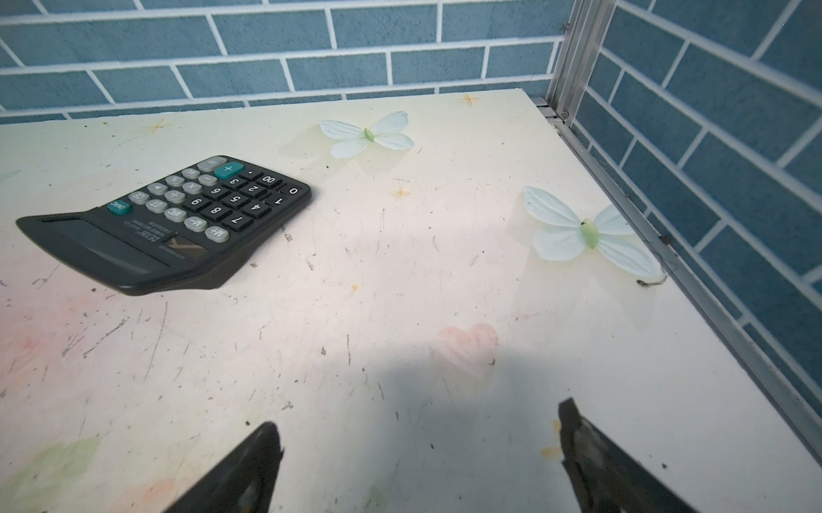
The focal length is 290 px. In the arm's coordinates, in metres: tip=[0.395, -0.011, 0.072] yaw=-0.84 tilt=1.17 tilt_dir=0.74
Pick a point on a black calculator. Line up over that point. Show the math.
Black calculator: at (181, 232)
Going straight down, the gripper lands at: (418, 466)
Gap right in the picture ~ -0.163 m
Gap up in the picture ~ 0.127 m
Picture right, in the arm's axes = (cos(yaw), sin(yaw)) = (cos(-0.84), sin(-0.84)) = (0.667, -0.745)
Picture up, in the arm's axes = (-sin(yaw), cos(yaw)) = (0.745, 0.667)
Move = gap right * picture right + gap up * picture up = -0.163 * (0.667, -0.745) + 0.127 * (0.745, 0.667) = (-0.014, 0.206) m
New position = tip + move = (0.395, -0.011) + (-0.014, 0.206) = (0.381, 0.195) m
Length of the move = sqrt((-0.014)**2 + 0.206**2) = 0.206 m
Lined up before the move (within 0.02 m)? 0.206 >= 0.02, so no
